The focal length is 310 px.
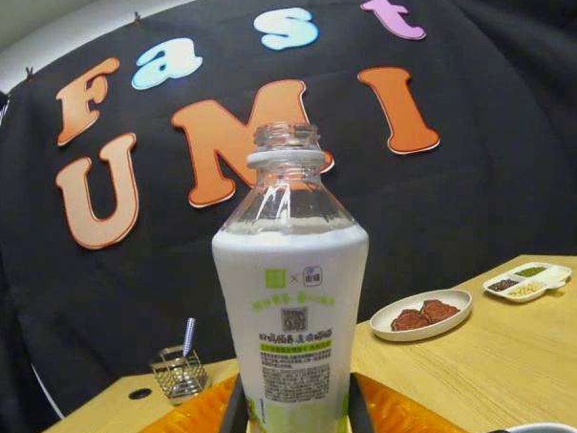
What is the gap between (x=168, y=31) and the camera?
82.3 cm

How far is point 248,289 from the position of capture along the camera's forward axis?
96 millimetres

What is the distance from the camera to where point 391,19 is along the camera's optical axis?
0.810 m

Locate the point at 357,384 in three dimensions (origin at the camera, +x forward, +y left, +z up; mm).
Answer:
(117, -31, -85)

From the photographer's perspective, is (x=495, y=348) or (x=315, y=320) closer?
(x=315, y=320)

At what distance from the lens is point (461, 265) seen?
663 mm

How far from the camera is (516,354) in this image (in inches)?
10.62

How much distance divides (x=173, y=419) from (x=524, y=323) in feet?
1.519

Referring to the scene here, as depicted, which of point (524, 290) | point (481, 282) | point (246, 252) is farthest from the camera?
point (481, 282)

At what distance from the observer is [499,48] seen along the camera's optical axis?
79.4cm

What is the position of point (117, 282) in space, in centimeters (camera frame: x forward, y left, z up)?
(67.5, 42.2, -17.5)

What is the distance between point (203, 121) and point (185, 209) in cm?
25.3

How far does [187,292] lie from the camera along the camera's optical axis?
2.189 feet

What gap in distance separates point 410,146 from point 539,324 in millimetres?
544

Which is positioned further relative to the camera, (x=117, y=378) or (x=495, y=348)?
(x=117, y=378)

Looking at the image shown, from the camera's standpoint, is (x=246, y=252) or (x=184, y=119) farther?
(x=184, y=119)

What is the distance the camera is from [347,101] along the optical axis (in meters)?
0.729

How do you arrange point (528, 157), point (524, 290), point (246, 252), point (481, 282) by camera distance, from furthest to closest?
point (528, 157) > point (481, 282) > point (524, 290) > point (246, 252)

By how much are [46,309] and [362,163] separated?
3.174 ft

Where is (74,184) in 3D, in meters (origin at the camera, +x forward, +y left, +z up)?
(0.722, 0.591, 0.119)

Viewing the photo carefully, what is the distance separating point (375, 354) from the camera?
1.390 feet

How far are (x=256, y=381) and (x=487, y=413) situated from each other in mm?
259

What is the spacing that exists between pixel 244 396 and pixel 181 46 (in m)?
1.024
